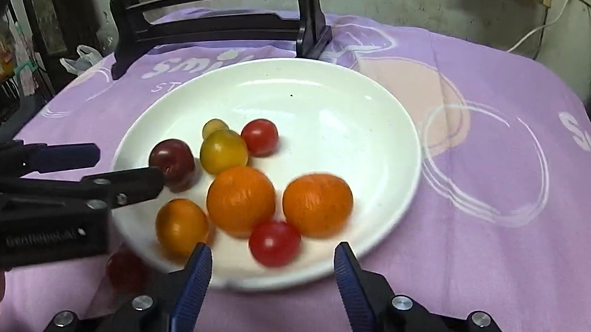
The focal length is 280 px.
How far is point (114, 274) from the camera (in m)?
0.160
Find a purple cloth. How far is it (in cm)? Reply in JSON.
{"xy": [515, 213], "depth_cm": 16.1}
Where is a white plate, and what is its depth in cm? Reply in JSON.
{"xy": [339, 124], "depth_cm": 25.4}
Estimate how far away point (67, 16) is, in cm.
97.9
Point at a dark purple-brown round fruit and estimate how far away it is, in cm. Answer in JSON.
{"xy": [171, 155], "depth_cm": 20.5}
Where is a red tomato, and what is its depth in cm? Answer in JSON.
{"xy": [273, 240], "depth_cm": 15.6}
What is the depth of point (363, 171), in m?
0.212
